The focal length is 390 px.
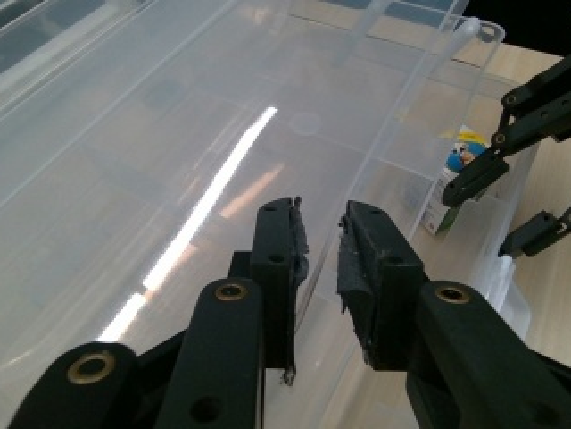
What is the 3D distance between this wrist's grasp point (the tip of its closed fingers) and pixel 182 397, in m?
0.07

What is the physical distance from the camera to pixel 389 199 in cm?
30.9

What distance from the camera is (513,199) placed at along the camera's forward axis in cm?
20.7

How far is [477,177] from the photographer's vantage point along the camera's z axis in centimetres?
22.1

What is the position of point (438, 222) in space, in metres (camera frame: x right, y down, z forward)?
(0.116, 0.006, 0.294)

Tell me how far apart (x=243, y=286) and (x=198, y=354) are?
0.02m

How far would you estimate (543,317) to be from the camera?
27.2 centimetres

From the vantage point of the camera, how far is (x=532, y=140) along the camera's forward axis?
210 mm

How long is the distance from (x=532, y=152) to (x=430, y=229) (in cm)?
9.8

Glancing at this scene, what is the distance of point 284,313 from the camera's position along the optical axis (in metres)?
0.08

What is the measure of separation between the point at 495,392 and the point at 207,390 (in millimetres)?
38

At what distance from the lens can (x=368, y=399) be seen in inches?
9.76

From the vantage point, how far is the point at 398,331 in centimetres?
8.0

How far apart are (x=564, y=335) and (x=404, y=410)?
127 mm

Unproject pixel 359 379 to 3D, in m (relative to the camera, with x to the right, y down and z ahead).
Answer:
(0.049, 0.109, 0.255)

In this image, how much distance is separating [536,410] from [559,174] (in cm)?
36.9

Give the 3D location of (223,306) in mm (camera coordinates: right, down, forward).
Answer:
(-11, 17, 70)

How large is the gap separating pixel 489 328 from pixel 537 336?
0.25 metres

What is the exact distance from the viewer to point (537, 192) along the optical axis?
332mm
